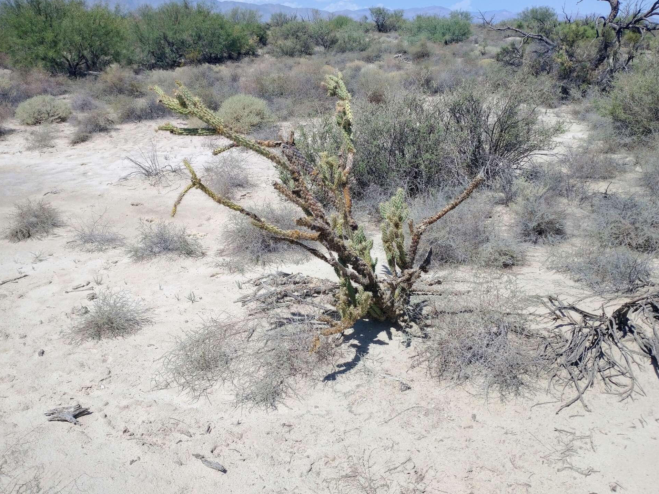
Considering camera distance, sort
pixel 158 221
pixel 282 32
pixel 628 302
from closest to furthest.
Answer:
1. pixel 628 302
2. pixel 158 221
3. pixel 282 32

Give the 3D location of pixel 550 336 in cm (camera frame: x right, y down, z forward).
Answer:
(168, 68, 341)

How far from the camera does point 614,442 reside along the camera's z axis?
106 inches

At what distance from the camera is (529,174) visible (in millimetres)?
6853

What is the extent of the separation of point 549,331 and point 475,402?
0.92 meters

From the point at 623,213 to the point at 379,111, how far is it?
3535 mm

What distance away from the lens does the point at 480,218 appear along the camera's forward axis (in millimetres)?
5246

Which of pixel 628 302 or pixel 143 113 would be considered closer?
pixel 628 302

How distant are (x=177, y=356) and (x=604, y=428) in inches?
121

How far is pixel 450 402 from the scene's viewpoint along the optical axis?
10.2ft

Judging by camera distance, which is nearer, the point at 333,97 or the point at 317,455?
the point at 317,455

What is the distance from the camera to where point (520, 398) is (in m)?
3.05

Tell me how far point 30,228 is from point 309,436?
17.2 feet

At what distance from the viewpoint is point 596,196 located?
6062 millimetres

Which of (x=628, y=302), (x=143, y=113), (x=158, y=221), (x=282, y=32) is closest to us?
(x=628, y=302)

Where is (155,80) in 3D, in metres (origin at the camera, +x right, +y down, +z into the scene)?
(-6.31, -6.05, 15.89)

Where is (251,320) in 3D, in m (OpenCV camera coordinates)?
(-0.70, 0.66, 3.98)

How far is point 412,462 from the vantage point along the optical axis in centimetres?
271

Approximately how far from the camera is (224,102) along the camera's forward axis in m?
11.7

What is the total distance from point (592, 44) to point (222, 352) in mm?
13308

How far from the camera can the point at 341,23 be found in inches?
1190

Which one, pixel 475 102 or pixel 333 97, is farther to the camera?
pixel 333 97

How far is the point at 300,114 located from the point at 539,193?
7.33 meters
